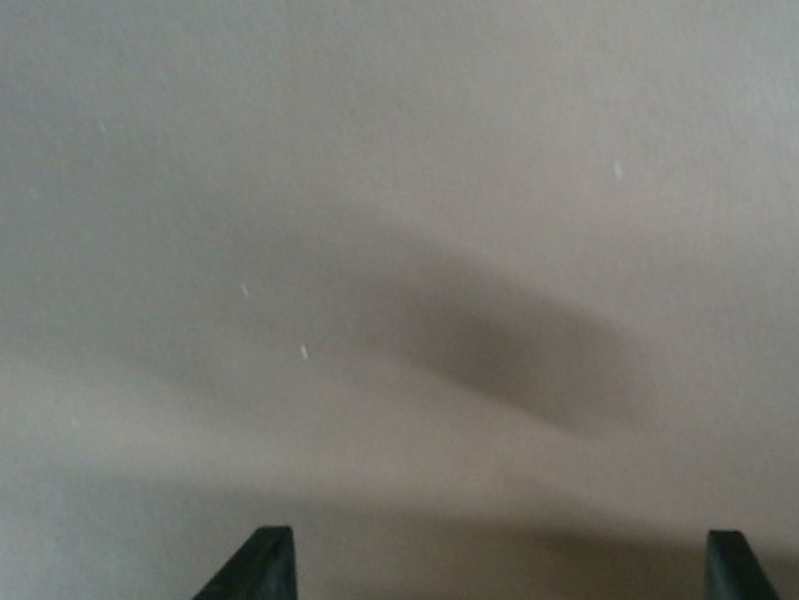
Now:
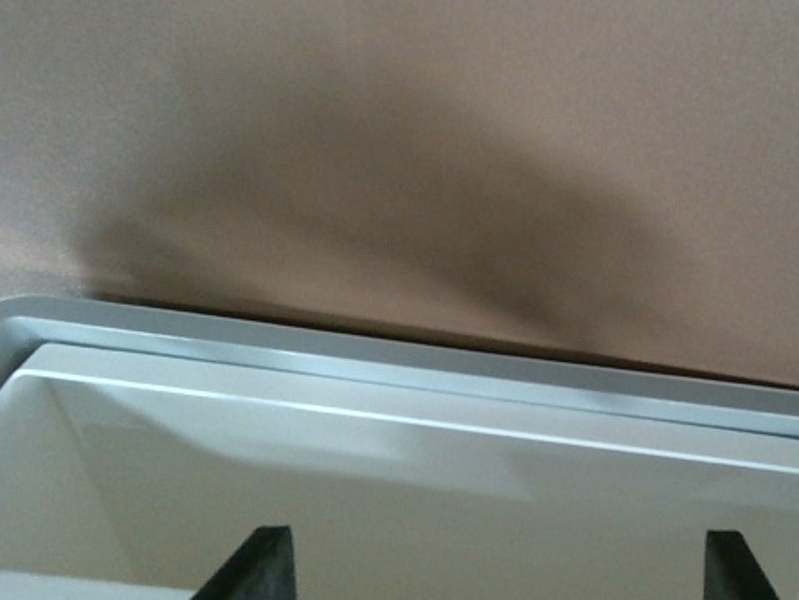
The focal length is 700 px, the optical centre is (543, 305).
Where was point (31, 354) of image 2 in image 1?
out of view
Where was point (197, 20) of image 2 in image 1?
out of view
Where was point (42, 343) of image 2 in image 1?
out of view
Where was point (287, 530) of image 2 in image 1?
on the gripper
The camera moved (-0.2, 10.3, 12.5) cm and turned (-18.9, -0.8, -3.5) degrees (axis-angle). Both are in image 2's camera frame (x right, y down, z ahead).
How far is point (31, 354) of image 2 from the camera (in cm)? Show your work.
In image 1: out of view, so can't triangulate
Depth ≈ 19.6 cm
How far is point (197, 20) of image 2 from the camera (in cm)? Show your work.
In image 1: out of view, so can't triangulate
Depth ≈ 16.1 cm
